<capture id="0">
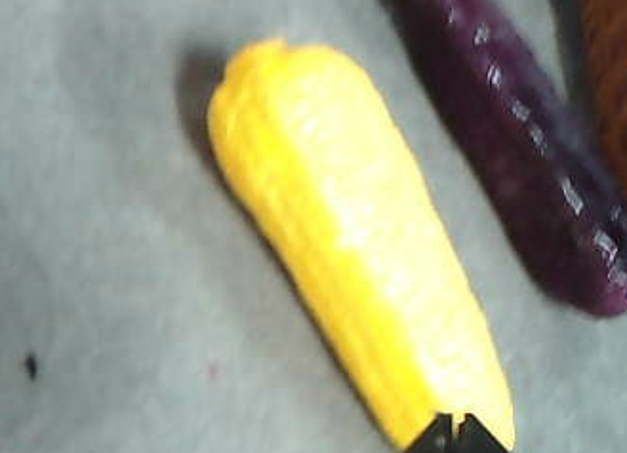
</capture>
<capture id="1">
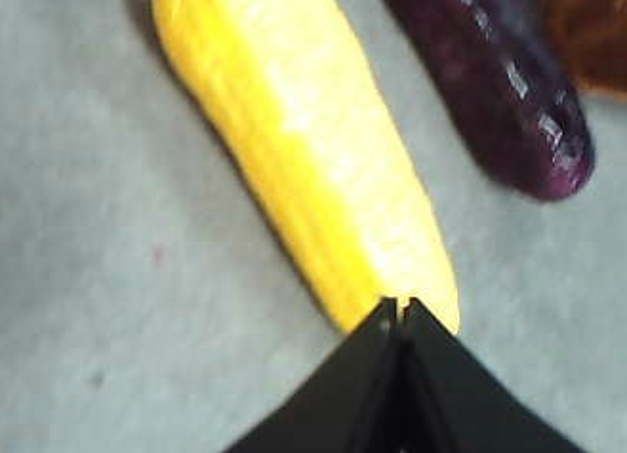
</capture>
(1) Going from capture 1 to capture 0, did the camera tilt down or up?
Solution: up
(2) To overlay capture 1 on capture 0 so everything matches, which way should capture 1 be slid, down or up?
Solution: down
